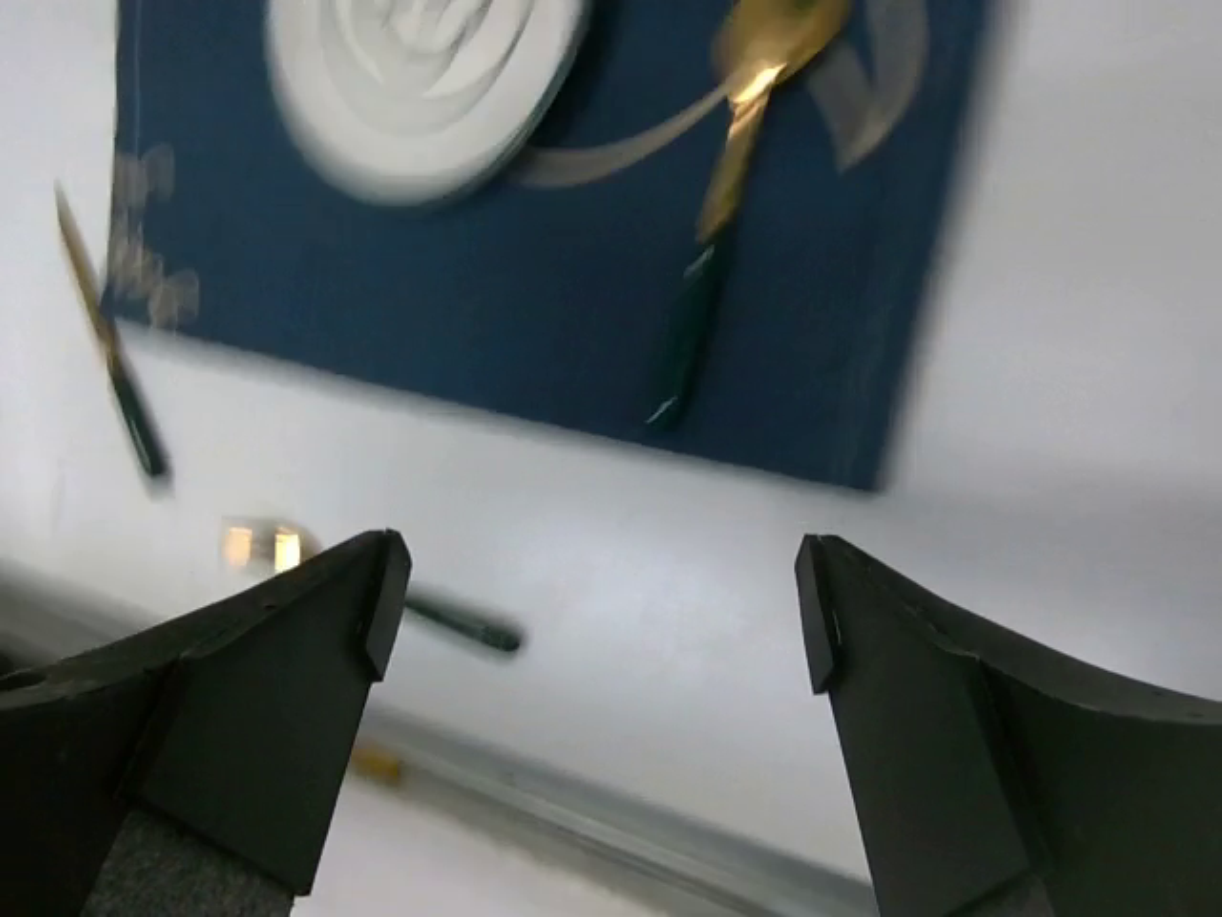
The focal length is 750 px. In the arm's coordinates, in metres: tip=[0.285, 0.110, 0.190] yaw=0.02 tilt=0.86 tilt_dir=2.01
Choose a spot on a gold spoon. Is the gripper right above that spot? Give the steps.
Gold spoon: pixel (770, 39)
Going straight down, the gripper lands at: (793, 460)
Offset right in the picture ≈ -0.011 m
Offset up in the picture ≈ 0.158 m
Picture right, in the arm's axes = (cos(yaw), sin(yaw)) = (cos(0.02), sin(0.02)) = (1.000, 0.020)
Picture up, in the arm's axes = (-sin(yaw), cos(yaw)) = (-0.020, 1.000)
Move = offset right * picture right + offset up * picture up = -0.011 * (1.000, 0.020) + 0.158 * (-0.020, 1.000) = (-0.014, 0.158) m
Target = tip + move = (0.285, 0.110) + (-0.014, 0.158) = (0.271, 0.268) m
Length of the move = sqrt((-0.014)^2 + 0.158^2) = 0.159 m
Lined up (within 0.02 m)? 0.159 >= 0.02, so no
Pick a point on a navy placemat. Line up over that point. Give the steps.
Navy placemat: pixel (516, 300)
Going straight down, the gripper lands at: (793, 460)
Offset right in the picture ≈ -0.127 m
Offset up in the picture ≈ 0.067 m
Picture right, in the arm's axes = (cos(yaw), sin(yaw)) = (cos(0.02), sin(0.02)) = (1.000, 0.020)
Picture up, in the arm's axes = (-sin(yaw), cos(yaw)) = (-0.020, 1.000)
Move = offset right * picture right + offset up * picture up = -0.127 * (1.000, 0.020) + 0.067 * (-0.020, 1.000) = (-0.128, 0.064) m
Target = tip + move = (0.285, 0.110) + (-0.128, 0.064) = (0.157, 0.174) m
Length of the move = sqrt((-0.128)^2 + 0.064^2) = 0.143 m
Lined up before moving (within 0.02 m)? 0.143 >= 0.02, so no
